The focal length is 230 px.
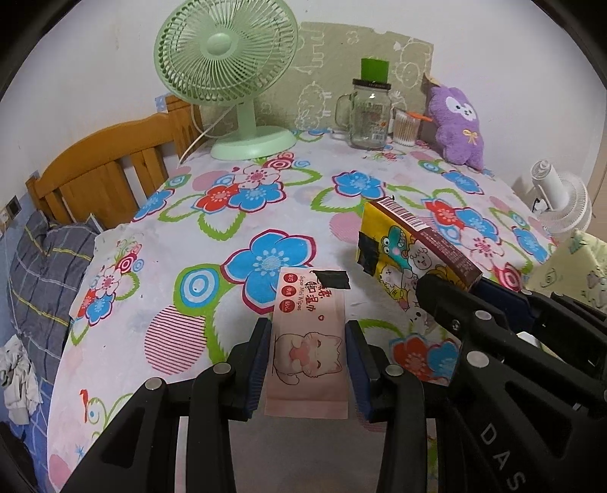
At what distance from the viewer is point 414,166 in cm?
35.7

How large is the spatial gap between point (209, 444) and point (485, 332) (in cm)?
9.1

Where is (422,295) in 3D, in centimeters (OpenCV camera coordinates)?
(5.7, 1.5, 10.5)

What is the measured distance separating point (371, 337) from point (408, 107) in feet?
1.838

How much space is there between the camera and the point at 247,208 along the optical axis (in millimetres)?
262

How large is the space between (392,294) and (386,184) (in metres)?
0.220

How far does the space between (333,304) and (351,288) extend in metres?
0.061

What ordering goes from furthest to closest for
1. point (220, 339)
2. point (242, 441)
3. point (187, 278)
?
1. point (187, 278)
2. point (220, 339)
3. point (242, 441)

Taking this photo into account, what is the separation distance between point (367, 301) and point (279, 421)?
10.9 centimetres

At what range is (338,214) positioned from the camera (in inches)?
9.90

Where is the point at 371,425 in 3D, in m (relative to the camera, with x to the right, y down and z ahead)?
(0.040, 0.097, 0.113)

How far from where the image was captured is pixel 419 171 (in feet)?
1.124

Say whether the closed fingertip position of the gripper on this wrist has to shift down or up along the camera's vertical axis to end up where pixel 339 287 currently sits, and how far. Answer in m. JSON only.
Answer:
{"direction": "up", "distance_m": 0.022}

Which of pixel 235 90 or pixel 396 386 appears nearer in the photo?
pixel 396 386

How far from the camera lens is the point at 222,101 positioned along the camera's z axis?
275mm

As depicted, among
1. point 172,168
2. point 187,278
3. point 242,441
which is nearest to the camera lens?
point 242,441

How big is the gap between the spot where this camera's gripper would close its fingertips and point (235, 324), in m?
0.062

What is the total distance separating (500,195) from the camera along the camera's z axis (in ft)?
1.046

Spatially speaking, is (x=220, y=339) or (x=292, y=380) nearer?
(x=292, y=380)

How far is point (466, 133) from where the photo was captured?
35.1 cm

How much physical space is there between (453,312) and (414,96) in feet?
1.904

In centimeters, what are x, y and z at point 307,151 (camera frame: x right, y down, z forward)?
(0.2, -20.5, 38.5)

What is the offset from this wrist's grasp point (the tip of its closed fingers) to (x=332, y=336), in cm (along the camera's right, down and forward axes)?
(1.4, 0.2, -1.7)

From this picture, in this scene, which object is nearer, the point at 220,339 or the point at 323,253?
the point at 220,339

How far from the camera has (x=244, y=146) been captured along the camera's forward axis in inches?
14.31

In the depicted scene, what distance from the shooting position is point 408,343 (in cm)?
15.0

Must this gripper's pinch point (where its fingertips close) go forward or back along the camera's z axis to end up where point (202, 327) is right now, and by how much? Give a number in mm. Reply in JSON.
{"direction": "forward", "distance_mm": 30}
